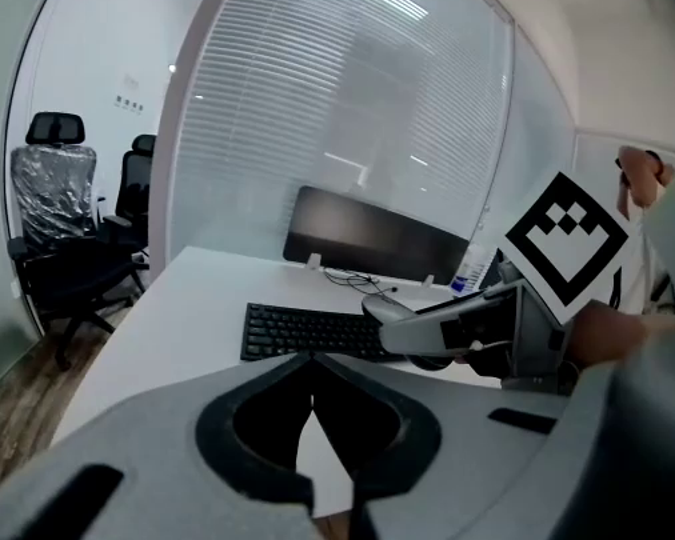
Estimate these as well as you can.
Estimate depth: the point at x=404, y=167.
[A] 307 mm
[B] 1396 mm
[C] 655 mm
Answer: C
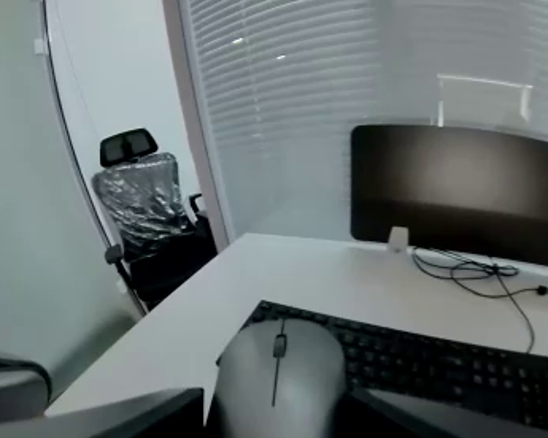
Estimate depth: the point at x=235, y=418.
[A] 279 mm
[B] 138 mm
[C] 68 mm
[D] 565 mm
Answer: C
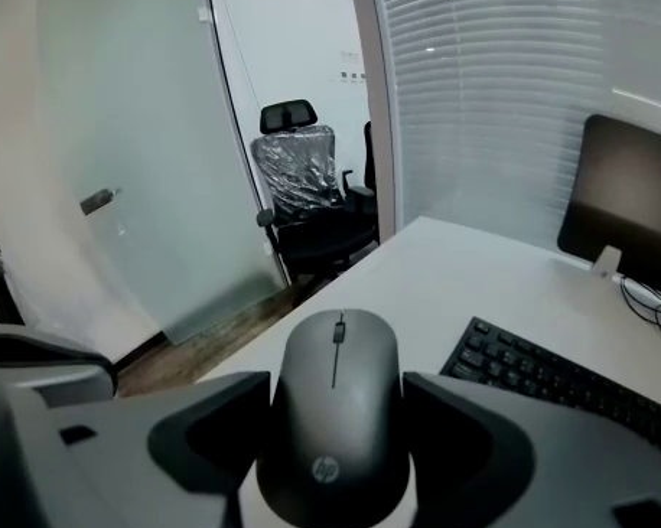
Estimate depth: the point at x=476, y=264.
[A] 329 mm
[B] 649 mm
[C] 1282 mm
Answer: A
